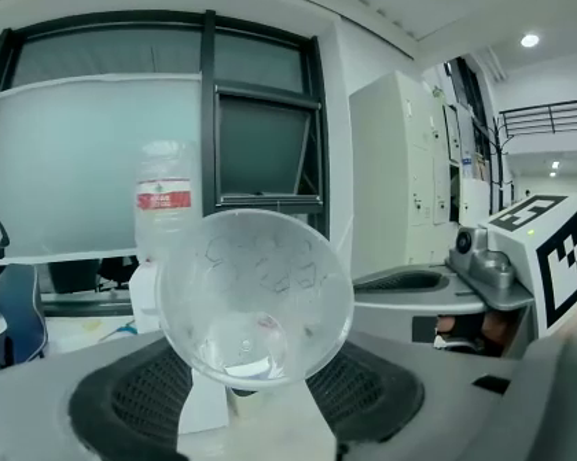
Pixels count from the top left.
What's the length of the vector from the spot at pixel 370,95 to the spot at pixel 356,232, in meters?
about 0.909 meters

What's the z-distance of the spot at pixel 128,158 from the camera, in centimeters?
about 101.2 centimeters

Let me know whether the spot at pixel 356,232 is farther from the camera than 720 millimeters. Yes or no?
yes

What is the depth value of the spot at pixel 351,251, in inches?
about 58.3 inches

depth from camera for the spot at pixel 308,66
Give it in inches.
about 63.7 inches

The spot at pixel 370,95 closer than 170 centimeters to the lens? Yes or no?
yes

